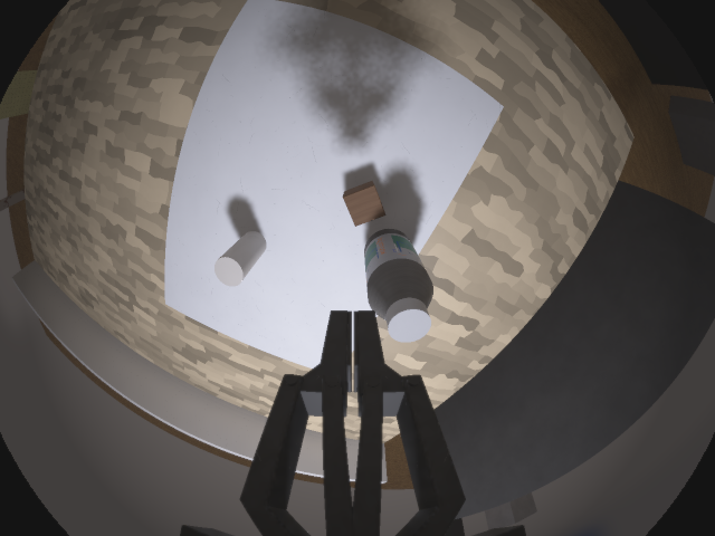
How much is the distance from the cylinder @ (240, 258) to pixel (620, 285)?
0.635m
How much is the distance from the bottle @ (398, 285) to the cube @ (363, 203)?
0.084m
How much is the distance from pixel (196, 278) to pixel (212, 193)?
0.124m
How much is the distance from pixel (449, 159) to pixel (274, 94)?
0.187m
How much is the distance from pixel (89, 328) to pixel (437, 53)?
0.833m
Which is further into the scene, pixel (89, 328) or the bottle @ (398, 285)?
pixel (89, 328)
